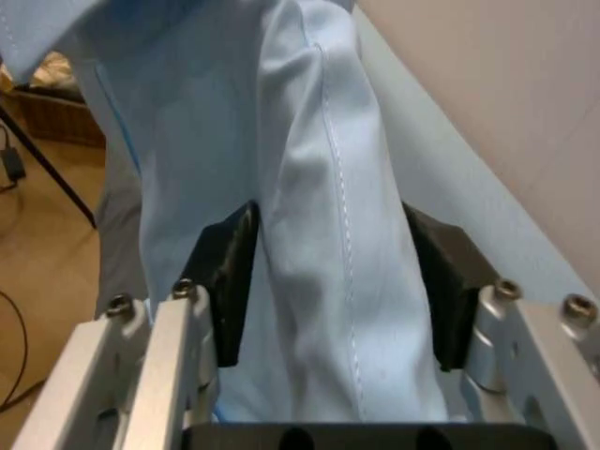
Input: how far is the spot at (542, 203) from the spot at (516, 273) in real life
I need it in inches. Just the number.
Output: 5.1
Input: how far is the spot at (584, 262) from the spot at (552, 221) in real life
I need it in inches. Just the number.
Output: 2.4
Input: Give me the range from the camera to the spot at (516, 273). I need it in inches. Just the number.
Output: 17.7
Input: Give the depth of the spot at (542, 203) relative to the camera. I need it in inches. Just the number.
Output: 19.9
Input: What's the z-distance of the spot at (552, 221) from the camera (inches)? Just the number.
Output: 19.4
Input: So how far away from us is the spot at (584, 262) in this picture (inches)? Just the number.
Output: 18.0
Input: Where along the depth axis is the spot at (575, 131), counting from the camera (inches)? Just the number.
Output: 18.1
